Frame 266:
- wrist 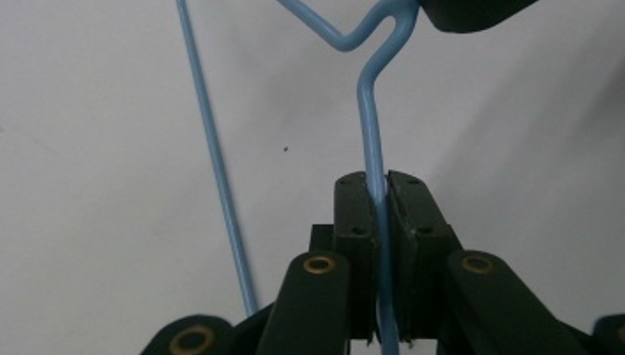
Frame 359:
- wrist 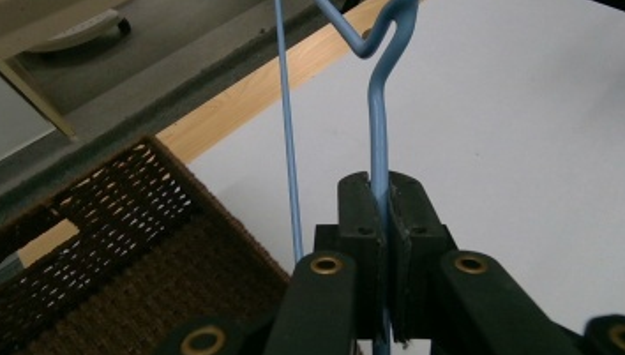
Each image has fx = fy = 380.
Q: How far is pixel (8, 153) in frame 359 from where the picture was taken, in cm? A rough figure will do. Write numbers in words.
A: one hundred twenty-eight centimetres
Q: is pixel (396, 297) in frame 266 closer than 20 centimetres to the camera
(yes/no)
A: yes
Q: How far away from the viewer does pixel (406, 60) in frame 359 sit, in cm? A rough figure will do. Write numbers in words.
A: fifty-two centimetres
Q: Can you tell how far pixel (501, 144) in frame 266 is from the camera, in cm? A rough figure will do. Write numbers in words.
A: sixteen centimetres
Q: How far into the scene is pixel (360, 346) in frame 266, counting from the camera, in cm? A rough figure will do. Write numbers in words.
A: fourteen centimetres
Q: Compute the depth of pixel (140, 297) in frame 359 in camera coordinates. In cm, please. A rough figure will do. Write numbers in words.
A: thirty-seven centimetres
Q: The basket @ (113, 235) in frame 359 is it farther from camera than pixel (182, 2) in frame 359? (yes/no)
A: no
